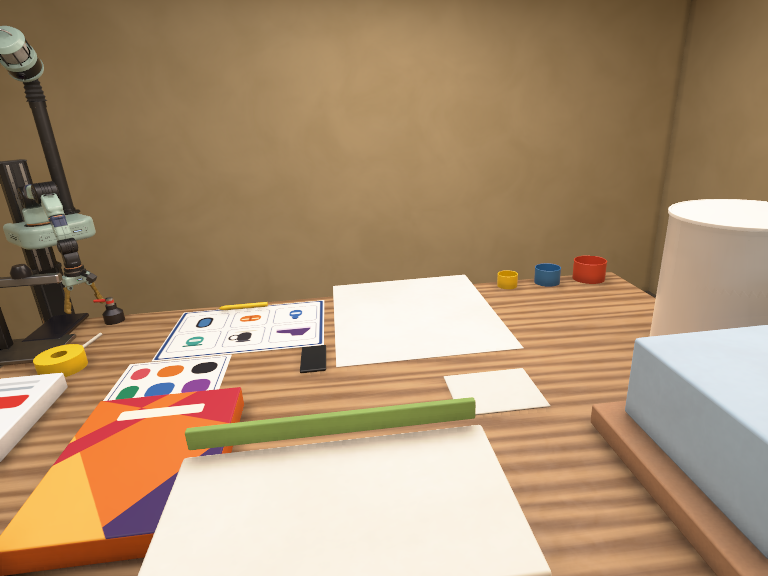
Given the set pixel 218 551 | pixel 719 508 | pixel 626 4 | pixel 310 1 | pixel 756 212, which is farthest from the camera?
pixel 626 4

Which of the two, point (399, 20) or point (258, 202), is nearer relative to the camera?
point (399, 20)

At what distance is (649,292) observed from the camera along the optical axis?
12.051 feet

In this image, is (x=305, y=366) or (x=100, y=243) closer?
(x=305, y=366)

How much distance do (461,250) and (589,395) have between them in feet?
7.47

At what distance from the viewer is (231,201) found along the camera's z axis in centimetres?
314.9

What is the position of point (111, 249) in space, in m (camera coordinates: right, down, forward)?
(-1.741, -0.246, 3.172)

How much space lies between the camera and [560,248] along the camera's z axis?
3.51 meters

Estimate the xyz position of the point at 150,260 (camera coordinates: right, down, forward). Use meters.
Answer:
(-1.516, -0.179, 3.224)

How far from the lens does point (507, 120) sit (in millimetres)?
3160

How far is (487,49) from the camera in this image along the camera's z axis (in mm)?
2999

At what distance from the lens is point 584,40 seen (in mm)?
3042

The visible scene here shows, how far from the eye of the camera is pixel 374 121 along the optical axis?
307.4 centimetres

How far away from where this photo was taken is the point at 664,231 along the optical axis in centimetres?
346.5

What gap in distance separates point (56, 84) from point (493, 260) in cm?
287.6

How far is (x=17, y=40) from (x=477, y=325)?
74.44 inches

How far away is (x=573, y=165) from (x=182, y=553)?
10.823ft

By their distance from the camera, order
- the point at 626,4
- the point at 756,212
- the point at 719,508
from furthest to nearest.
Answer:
1. the point at 626,4
2. the point at 756,212
3. the point at 719,508

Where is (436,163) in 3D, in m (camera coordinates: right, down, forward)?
(0.339, -0.804, 3.206)

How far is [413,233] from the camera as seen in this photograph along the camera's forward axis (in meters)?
3.35

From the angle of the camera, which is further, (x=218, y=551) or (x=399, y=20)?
(x=399, y=20)

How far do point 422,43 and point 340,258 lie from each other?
4.653 feet

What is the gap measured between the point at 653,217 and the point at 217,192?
9.767 ft
